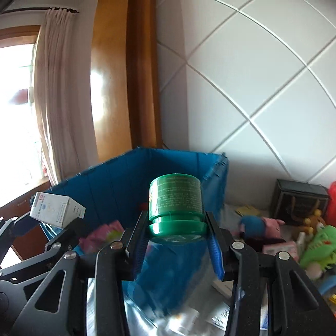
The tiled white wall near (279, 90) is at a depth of 0.504 m.
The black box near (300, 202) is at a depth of 0.486 m.
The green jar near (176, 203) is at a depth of 0.099 m.
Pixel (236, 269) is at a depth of 0.060 m.
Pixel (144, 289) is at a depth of 0.151 m.
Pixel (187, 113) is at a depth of 0.750 m.
